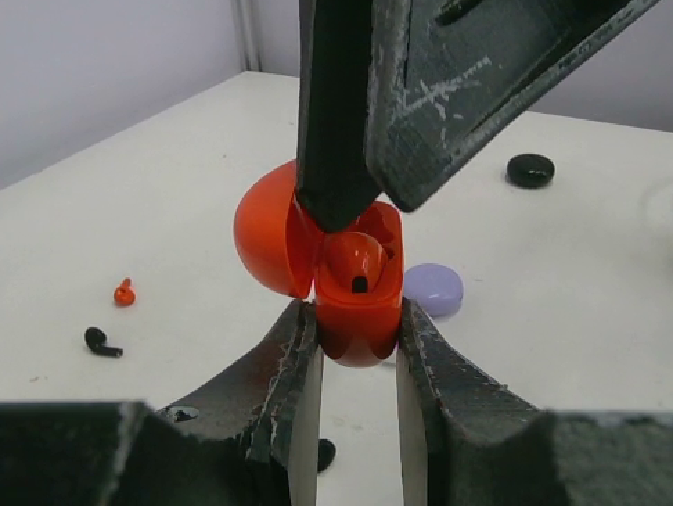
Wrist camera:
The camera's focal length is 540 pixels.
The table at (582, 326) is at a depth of 0.391 m.
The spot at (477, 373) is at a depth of 0.093 m.
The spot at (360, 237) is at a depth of 0.127 m.
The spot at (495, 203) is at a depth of 0.537 m.
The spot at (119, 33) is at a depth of 0.730 m.
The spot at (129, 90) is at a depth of 0.765 m.
